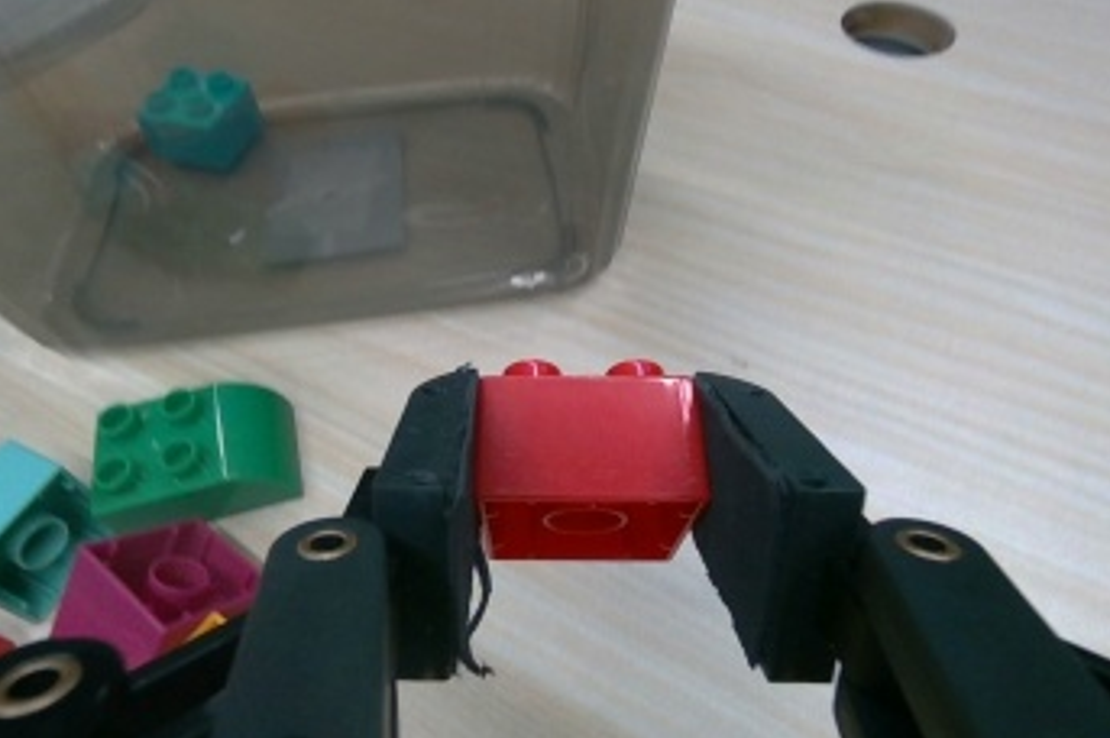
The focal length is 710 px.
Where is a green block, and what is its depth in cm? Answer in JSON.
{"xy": [195, 451], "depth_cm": 17.8}
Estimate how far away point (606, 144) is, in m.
0.180
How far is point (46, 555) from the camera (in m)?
0.174
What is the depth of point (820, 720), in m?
0.158
